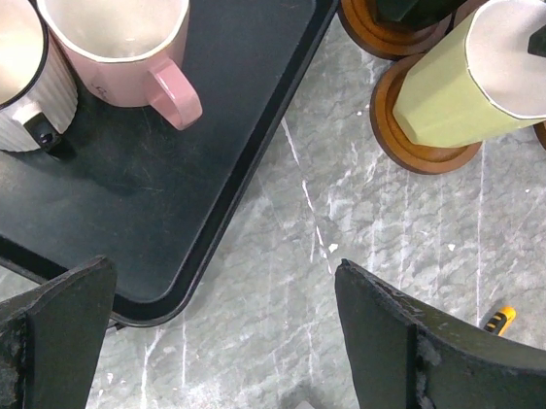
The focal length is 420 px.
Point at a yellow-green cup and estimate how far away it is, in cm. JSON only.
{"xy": [463, 83], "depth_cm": 26.2}
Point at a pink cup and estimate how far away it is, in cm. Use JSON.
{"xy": [117, 19], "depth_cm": 25.8}
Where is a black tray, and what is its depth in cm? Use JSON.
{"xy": [134, 201], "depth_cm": 33.2}
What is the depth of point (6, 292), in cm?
31.2
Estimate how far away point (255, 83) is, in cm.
35.8
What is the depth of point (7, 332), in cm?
8.2
